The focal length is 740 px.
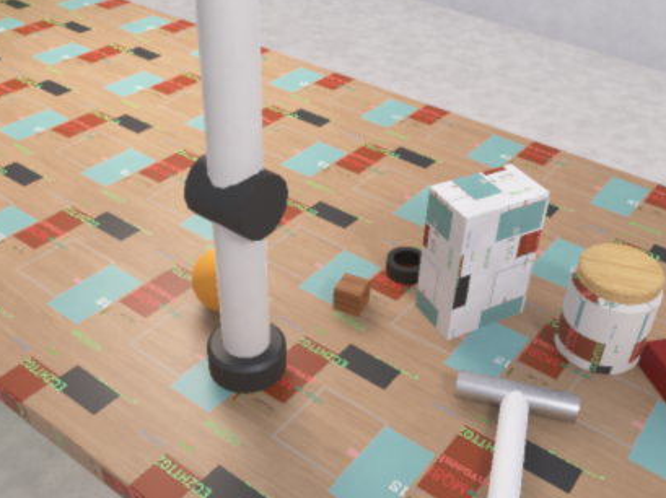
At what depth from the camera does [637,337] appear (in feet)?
2.264

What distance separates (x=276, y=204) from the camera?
0.598 metres

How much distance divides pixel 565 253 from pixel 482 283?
20.1 cm

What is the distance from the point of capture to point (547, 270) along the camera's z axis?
0.853 meters

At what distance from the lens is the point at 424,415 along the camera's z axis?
2.219ft

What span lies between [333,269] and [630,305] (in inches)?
12.83

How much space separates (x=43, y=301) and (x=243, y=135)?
0.367 meters

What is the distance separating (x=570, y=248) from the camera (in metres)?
0.890

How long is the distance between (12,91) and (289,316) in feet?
2.262

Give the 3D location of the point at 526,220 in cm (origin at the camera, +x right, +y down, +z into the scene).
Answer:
(18.6, -2.7, 70.9)

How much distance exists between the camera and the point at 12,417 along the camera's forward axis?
1.601 meters

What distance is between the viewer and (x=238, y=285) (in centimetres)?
63.2

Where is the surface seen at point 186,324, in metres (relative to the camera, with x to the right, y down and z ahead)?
(-0.151, 0.078, 0.768)

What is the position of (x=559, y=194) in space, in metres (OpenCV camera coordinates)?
(0.303, -0.073, 0.987)

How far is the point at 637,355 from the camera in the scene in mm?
714

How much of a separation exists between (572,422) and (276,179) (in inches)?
13.54

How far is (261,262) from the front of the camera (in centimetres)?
63.0
